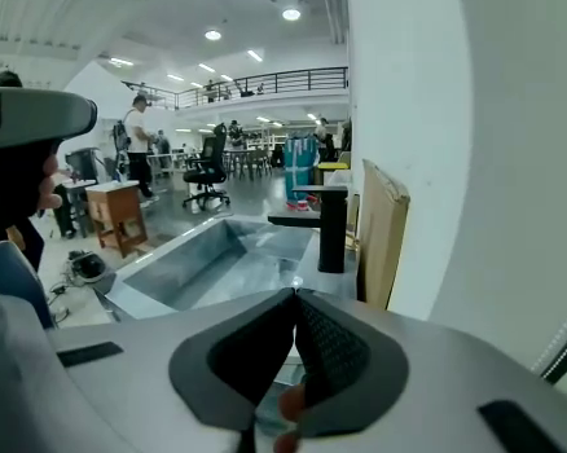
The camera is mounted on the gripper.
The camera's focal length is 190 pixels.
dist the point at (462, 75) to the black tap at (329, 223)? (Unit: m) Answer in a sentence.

The black tap at (329, 223) lies at a distance from the point at (462, 75) of about 0.297 m.

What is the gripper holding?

The gripper doesn't appear to be holding any object.

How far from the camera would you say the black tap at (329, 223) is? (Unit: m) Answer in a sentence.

The estimated depth of the black tap at (329, 223) from the camera is 0.346 m.

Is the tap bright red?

No, it's black.

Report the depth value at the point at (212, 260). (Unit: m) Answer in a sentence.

Measured from the camera, the point at (212, 260) is 0.649 m away.

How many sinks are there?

There is one sink.

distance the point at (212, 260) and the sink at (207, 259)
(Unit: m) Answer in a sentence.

As the crow flies, the point at (212, 260) to the sink at (207, 259) is 0.025 m.

